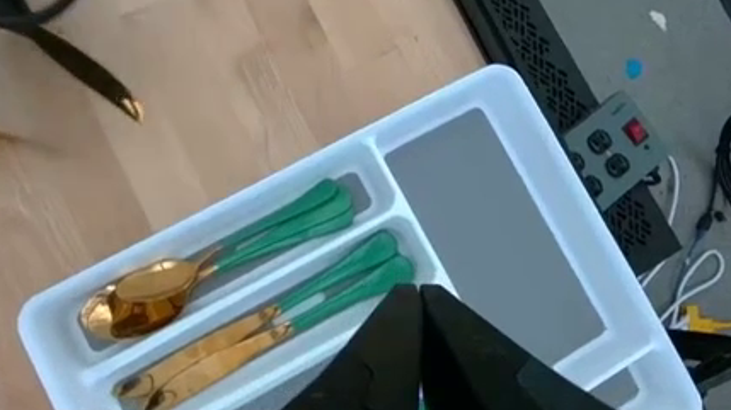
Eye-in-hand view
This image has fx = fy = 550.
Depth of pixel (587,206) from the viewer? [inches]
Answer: About 16.1 inches from the camera.
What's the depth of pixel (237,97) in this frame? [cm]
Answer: Roughly 43.1 centimeters.
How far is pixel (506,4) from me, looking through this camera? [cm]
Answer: 78.7 centimeters or so.
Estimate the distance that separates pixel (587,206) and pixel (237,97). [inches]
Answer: approx 11.0 inches
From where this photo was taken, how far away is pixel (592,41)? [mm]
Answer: It's about 1462 millimeters away.
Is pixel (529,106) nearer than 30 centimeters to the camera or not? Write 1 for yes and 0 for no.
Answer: 0
